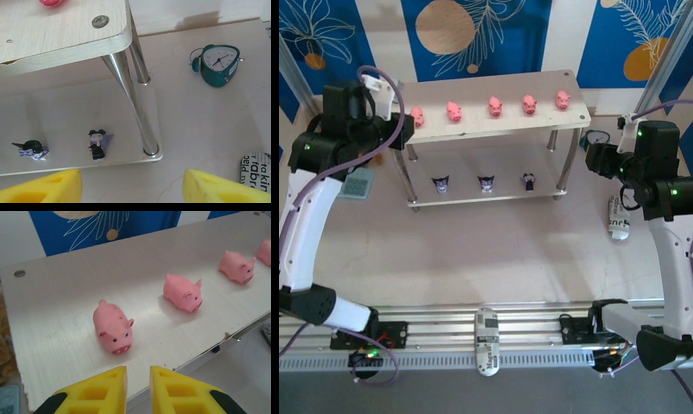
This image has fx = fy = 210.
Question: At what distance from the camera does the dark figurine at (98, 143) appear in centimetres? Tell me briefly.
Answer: I'd say 37.5 cm.

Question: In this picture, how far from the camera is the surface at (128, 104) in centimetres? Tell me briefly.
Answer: Depth: 44.5 cm.

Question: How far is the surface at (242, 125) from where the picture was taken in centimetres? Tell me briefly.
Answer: I'd say 44.1 cm.

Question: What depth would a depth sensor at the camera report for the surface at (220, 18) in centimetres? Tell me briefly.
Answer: It's roughly 58.4 cm from the lens.

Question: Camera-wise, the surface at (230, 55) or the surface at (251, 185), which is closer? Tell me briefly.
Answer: The surface at (251, 185) is closer.

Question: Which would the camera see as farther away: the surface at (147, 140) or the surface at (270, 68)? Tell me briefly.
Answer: The surface at (270, 68) is farther.

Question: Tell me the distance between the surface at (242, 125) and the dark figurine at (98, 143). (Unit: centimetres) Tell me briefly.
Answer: Close to 30.2 cm.

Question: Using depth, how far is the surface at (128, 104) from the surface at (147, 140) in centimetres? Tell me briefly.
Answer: About 13.7 cm apart.

